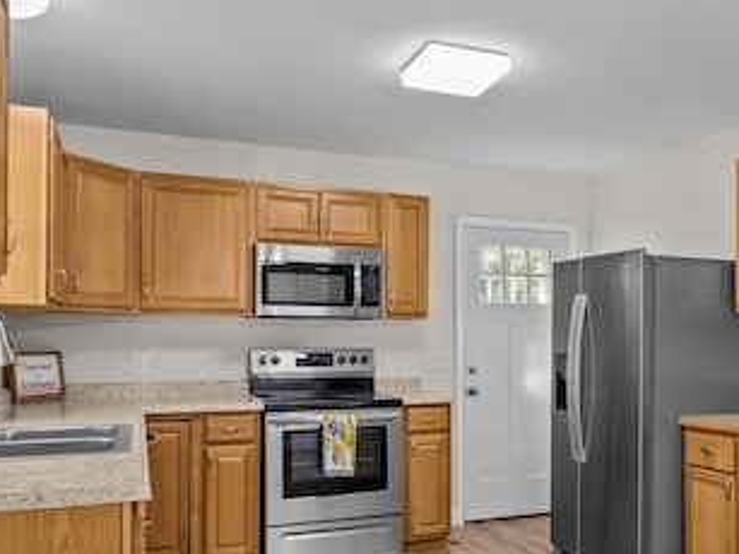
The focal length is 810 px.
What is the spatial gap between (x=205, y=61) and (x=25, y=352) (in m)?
1.94

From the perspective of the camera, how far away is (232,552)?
4168 mm

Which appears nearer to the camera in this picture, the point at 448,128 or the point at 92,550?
the point at 92,550

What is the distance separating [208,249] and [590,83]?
2221 mm

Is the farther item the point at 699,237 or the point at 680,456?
the point at 699,237

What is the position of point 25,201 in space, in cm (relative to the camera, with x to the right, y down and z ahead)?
(-128, -28, 333)

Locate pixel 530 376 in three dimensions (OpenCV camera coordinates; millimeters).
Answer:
(1131, 696, 5500)

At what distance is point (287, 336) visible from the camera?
197 inches

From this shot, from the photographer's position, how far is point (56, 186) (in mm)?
3575

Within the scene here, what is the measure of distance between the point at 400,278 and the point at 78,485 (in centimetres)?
328

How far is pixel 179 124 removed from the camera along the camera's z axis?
4.65 meters

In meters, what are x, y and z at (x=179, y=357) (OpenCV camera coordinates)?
(-1.07, 0.47, 4.82)

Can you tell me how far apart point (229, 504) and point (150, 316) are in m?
1.23

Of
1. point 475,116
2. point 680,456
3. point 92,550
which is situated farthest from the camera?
point 475,116

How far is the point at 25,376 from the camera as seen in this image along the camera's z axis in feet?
14.2

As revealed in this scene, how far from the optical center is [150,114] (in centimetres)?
448

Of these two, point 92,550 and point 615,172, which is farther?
point 615,172

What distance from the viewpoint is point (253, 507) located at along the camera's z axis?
421cm

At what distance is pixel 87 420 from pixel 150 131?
2.01 m

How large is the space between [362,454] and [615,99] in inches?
88.5

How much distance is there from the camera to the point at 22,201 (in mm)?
3328

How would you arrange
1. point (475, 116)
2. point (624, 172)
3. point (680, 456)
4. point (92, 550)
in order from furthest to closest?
1. point (624, 172)
2. point (475, 116)
3. point (680, 456)
4. point (92, 550)

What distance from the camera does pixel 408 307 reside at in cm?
486
